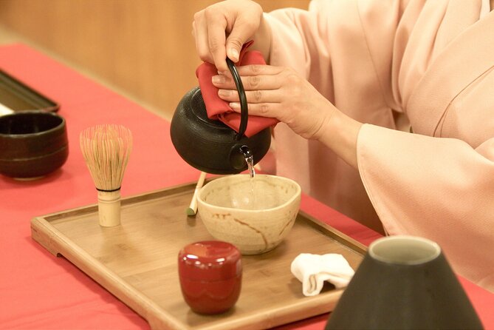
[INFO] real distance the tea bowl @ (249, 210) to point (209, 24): 29 centimetres
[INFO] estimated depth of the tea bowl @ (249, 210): 130 centimetres
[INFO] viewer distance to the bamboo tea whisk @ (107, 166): 139 centimetres
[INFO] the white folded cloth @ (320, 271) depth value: 125 centimetres
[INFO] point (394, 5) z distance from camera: 172 centimetres
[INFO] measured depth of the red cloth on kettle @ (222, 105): 139 centimetres
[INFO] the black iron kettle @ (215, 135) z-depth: 139 centimetres
